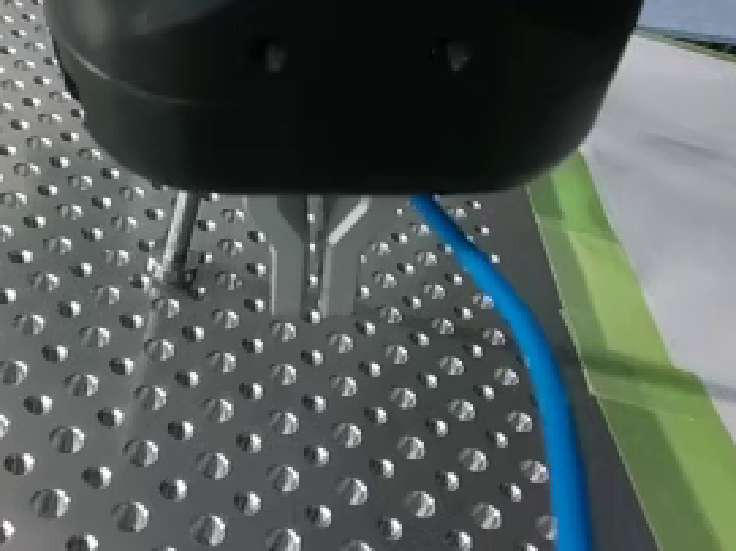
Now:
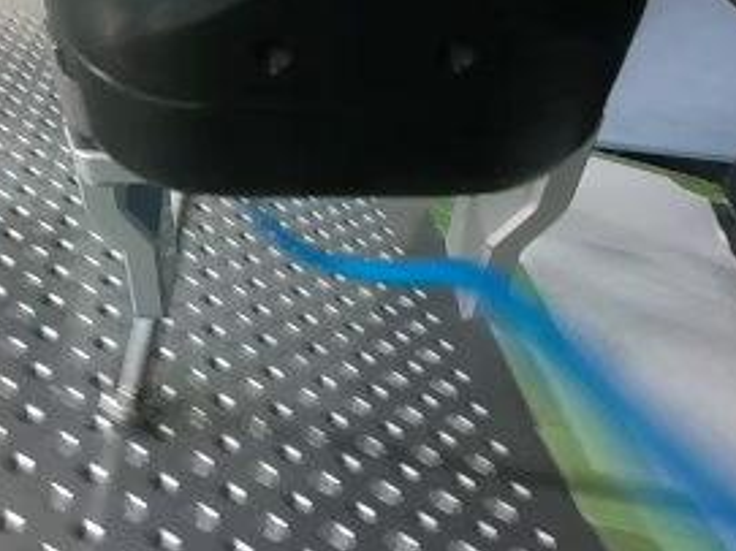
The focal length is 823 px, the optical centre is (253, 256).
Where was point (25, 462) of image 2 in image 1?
[73, 307]
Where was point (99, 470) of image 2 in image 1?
[137, 318]
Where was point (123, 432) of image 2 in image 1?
[161, 288]
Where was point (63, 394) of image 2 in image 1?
[113, 255]
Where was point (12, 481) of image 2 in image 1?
[60, 321]
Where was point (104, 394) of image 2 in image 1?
[150, 257]
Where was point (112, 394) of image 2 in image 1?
[157, 257]
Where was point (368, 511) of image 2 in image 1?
[375, 368]
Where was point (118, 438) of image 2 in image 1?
[155, 292]
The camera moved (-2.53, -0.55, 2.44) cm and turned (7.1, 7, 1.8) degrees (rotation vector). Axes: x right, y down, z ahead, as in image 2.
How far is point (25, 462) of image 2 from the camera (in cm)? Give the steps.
In image 1: (73, 307)
Lens distortion: small
With the camera's turn undone = (73, 307) rotated by (-7.1, -7, -1.8) degrees = (-36, 422)
Shift in x = -36 - 25 = -61 px
Pixels from centre = -36 - 253 = -289 px
Depth = (focal length * move right - pixels from centre * move ahead) / shift = (823 * (-2.53) - (-289) * 2.44) / (-61) = (-2082.19 - (-705.16)) / (-61) = -1377.03 / (-61) = 22.6 cm
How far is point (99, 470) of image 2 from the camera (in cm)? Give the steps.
In image 1: (137, 318)
Lens distortion: small
With the camera's turn undone = (137, 318) rotated by (-7.1, -7, -1.8) degrees = (33, 431)
Shift in x = 33 - 99 = -66 px
Pixels from centre = 33 - 253 = -220 px
Depth = (focal length * move right - pixels from centre * move ahead) / shift = (823 * (-2.53) - (-220) * 2.44) / (-66) = (-2082.19 - (-536.8)) / (-66) = -1545.39 / (-66) = 23.4 cm
